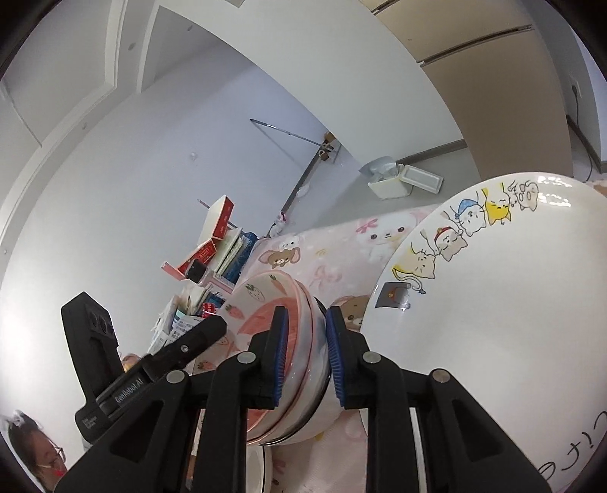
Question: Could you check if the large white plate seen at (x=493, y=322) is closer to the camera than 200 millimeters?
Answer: Yep

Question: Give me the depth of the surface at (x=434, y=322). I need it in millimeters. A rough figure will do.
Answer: Approx. 137 millimeters

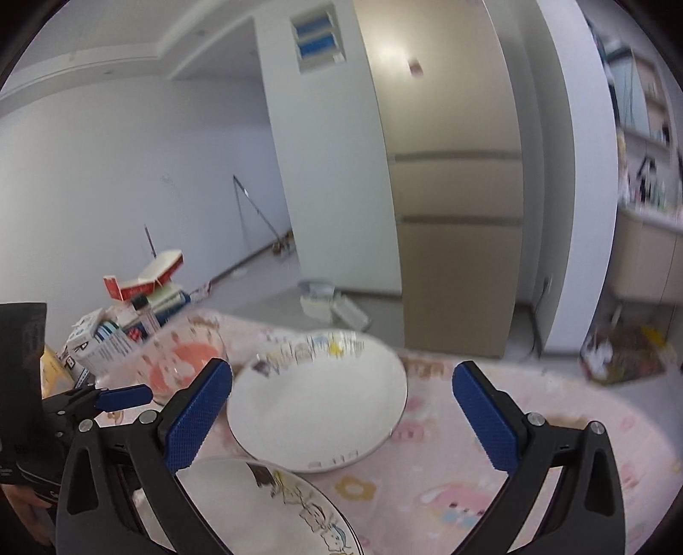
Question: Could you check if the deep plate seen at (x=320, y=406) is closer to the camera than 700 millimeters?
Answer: Yep

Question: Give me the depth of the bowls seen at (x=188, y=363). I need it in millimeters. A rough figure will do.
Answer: Approx. 305 millimeters

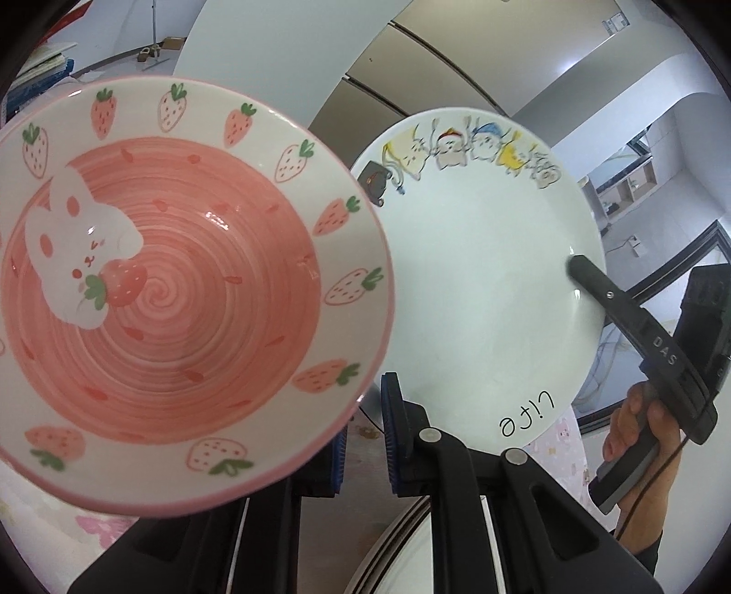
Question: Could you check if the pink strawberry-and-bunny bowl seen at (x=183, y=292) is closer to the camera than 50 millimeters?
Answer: Nope

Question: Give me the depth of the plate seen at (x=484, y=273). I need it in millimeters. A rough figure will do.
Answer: Approx. 162 millimeters

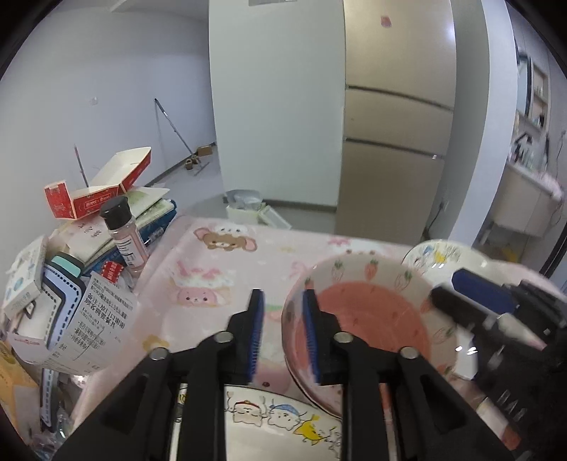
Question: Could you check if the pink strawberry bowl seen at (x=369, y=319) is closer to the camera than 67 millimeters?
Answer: Nope

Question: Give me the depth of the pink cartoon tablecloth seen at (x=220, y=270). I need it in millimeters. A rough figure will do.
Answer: Approx. 259 millimeters

